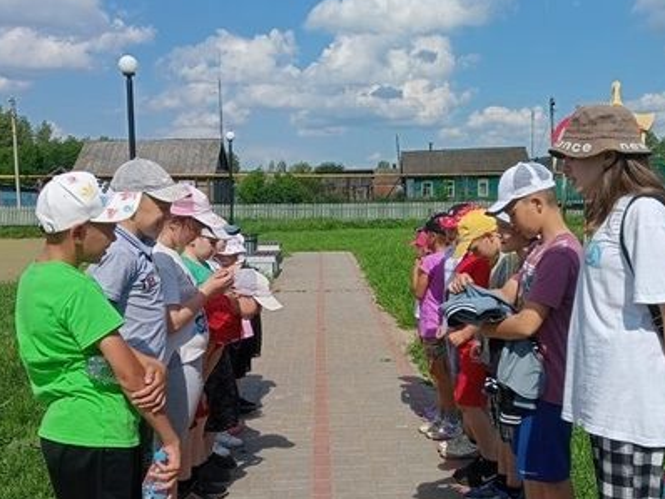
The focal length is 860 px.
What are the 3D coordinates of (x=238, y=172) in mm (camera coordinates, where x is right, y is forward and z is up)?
(-7145, 65694, 5825)

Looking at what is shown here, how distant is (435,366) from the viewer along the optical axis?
19.2 feet

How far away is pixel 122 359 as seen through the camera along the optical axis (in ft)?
8.91

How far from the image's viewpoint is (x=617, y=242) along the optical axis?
102 inches

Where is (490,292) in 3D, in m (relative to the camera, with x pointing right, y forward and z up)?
(0.69, 3.74, -0.19)

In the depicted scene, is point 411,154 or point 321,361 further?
point 411,154

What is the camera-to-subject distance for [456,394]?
4827 millimetres

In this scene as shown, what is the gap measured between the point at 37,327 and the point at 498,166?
69823 mm

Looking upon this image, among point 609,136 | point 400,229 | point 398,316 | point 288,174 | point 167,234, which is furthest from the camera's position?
point 288,174

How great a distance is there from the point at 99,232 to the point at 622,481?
1.87m

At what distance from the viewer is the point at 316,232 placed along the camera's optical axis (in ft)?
136

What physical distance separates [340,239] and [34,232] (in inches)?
655

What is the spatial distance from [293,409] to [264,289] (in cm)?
220

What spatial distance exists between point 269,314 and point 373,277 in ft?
16.1

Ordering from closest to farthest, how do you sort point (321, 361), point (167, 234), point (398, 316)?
point (167, 234), point (321, 361), point (398, 316)

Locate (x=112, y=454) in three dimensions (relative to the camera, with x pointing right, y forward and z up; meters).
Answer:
(-0.71, 2.78, -0.66)

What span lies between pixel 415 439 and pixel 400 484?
39.5 inches

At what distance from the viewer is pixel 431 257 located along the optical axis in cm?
602

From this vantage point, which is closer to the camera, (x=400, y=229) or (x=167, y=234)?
(x=167, y=234)

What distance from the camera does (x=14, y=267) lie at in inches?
961

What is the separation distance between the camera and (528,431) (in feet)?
11.6

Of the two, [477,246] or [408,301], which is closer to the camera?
[477,246]

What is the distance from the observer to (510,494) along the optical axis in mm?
4612
